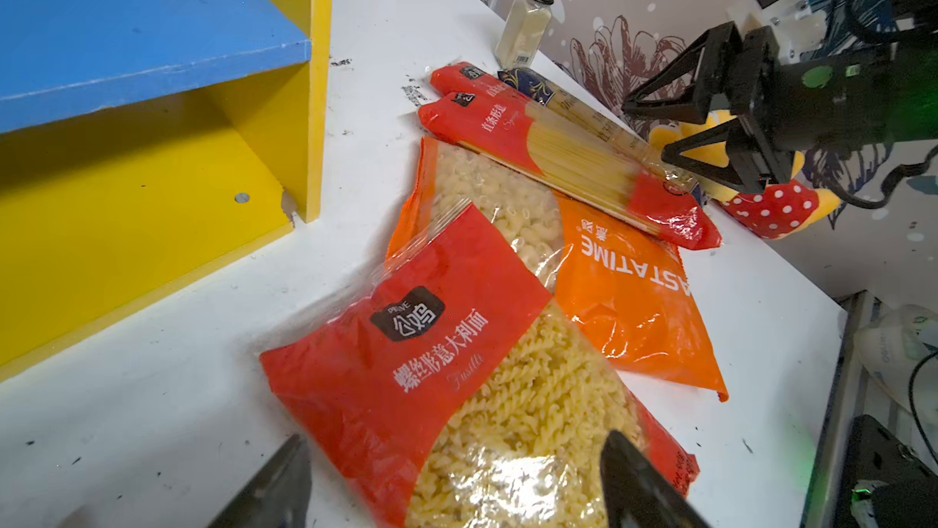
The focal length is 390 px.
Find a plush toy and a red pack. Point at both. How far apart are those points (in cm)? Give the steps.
Plush toy: pixel (778, 213), depth: about 45.8 cm
Red pack: pixel (458, 399), depth: about 20.8 cm
Gap across the image: about 39.2 cm
Depth gap = 45.8 - 20.8 = 25.0 cm
Distance = sqrt(gap across the image^2 + depth gap^2) = sqrt(39.2^2 + 25.0^2) = 46.5 cm
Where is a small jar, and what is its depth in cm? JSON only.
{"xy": [531, 15], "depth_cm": 50.0}
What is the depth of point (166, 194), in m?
0.272
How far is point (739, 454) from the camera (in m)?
0.301
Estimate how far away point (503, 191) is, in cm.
33.6
